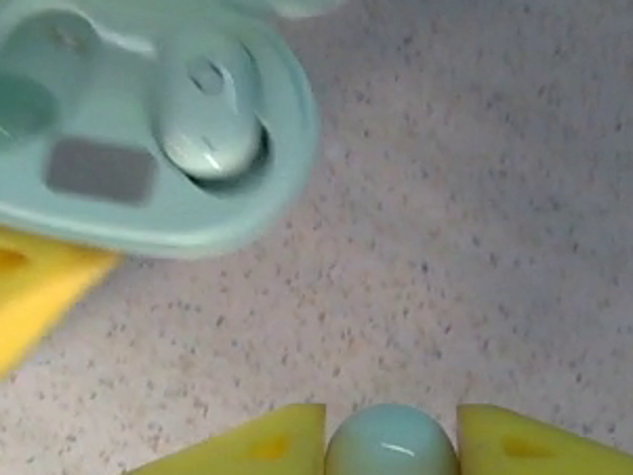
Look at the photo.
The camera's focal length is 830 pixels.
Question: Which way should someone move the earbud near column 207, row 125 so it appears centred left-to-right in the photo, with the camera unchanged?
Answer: right

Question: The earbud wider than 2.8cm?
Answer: nope

